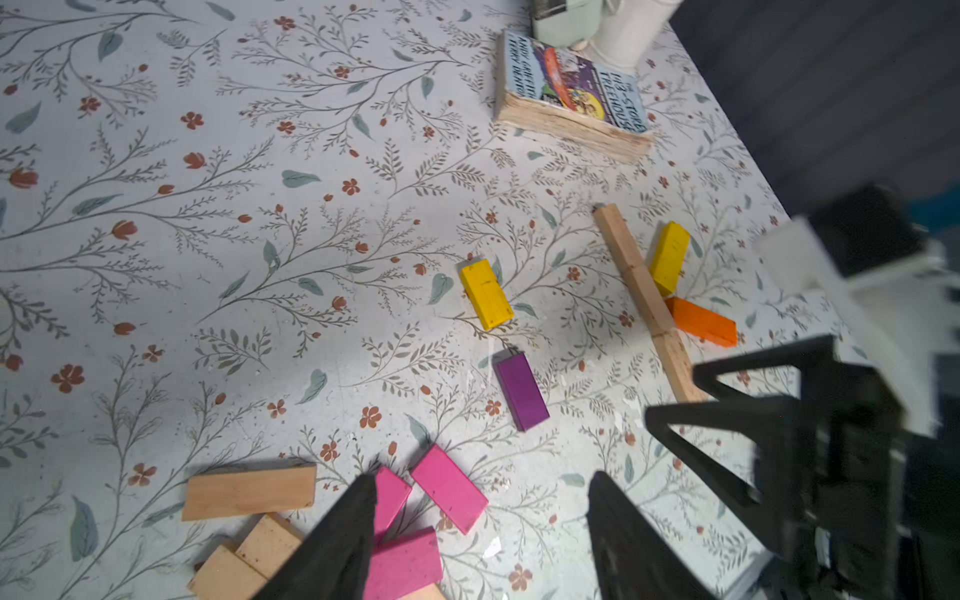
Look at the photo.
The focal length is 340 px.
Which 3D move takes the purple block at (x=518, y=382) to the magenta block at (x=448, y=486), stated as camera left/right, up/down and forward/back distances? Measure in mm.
Left 58 mm, then down 65 mm, then back 41 mm
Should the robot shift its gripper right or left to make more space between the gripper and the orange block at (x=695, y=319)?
Left
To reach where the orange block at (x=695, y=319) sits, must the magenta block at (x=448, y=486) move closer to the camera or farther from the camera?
Farther
